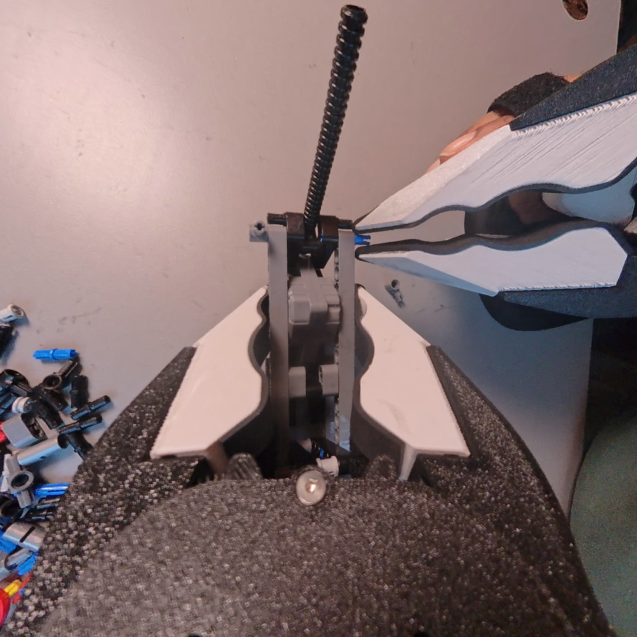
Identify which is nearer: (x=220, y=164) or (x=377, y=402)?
(x=377, y=402)

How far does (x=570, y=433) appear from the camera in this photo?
22.3 cm

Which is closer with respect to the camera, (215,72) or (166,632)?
(166,632)

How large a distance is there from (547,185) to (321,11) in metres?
0.211

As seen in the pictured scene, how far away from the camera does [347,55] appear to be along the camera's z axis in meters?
0.075

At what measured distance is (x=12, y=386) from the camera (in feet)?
0.411

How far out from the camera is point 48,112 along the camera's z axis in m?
0.142

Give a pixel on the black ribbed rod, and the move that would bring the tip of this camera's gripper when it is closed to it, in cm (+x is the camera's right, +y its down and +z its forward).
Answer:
(331, 127), offset (0.5, -5.0, -6.2)

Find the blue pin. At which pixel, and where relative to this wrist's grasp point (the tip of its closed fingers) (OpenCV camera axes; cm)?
[361, 236], offset (2.1, -2.5, -2.2)

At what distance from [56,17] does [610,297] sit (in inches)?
12.05

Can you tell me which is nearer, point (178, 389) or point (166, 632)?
point (166, 632)

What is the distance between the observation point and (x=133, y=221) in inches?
5.88

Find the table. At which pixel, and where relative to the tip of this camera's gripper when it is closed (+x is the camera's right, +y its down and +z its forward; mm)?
[120,172], offset (-111, -67, -3)

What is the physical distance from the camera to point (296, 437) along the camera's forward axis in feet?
0.405

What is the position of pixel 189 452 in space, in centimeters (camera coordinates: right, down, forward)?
(-3.0, 3.1, 6.2)

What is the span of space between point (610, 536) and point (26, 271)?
1.348 ft

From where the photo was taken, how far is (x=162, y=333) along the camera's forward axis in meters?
0.149

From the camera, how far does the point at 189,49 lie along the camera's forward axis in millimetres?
164

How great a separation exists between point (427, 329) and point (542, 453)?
143mm

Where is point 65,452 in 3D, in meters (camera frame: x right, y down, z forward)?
(-0.126, 0.067, 0.133)
